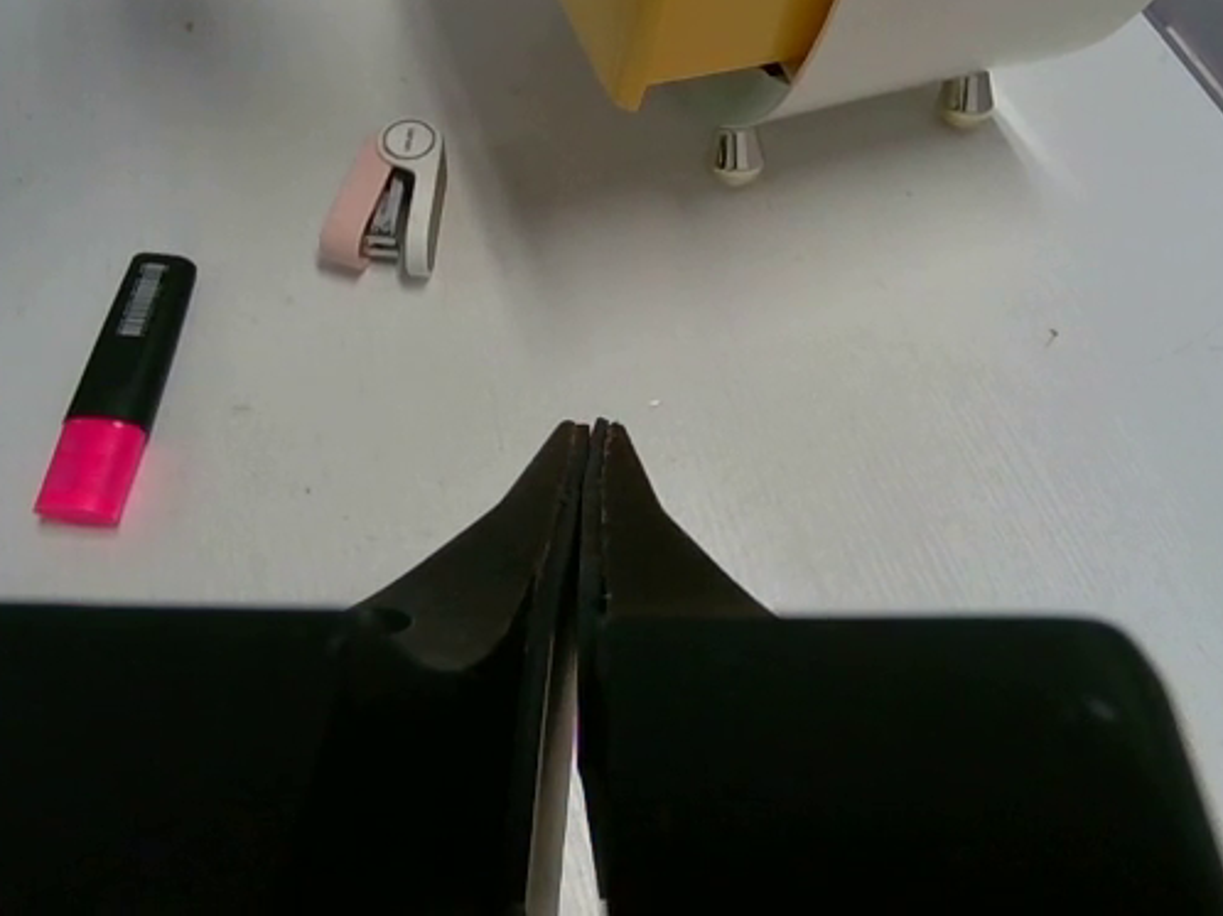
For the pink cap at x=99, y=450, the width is 2.6 cm.
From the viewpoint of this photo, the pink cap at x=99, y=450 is 31.9 cm away.
